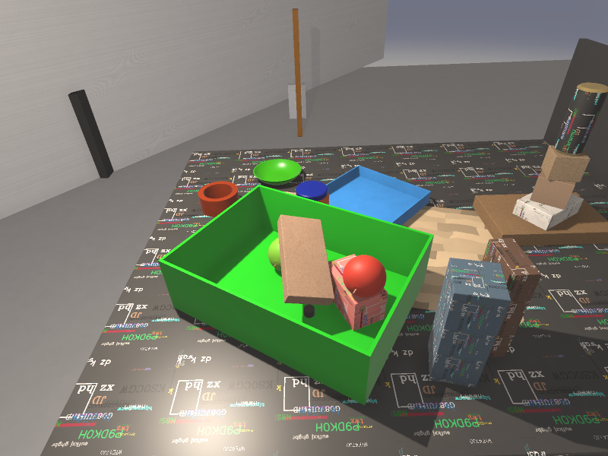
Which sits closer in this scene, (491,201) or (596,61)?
(491,201)

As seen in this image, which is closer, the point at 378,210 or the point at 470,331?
the point at 470,331

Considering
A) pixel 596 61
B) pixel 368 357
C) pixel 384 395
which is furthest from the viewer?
pixel 596 61

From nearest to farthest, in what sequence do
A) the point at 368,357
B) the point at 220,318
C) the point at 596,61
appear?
the point at 368,357
the point at 220,318
the point at 596,61

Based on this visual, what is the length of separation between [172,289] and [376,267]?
0.373 m

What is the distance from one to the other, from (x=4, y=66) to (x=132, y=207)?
0.985 m

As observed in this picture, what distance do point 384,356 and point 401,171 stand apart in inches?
26.95

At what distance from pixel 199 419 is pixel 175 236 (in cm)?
47.4

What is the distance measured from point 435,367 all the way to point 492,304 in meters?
0.156

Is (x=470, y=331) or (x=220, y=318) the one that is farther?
(x=220, y=318)

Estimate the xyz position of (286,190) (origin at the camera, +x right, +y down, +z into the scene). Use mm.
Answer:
(-51, -107, 1094)

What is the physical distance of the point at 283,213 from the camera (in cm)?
88.3

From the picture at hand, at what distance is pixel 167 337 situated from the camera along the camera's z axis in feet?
2.272

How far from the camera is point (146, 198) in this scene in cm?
248.0

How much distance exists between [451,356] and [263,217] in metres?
0.525

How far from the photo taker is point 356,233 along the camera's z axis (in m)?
0.801

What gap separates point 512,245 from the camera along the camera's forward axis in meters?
0.578

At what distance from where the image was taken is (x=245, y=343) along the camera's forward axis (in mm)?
673

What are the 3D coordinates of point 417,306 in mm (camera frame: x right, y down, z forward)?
(215, 149, 731)

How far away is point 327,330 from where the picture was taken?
2.257ft

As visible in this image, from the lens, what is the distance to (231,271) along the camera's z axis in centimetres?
82.2

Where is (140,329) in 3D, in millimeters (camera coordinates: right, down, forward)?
(-299, 186, 708)

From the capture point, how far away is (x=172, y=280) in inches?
27.23
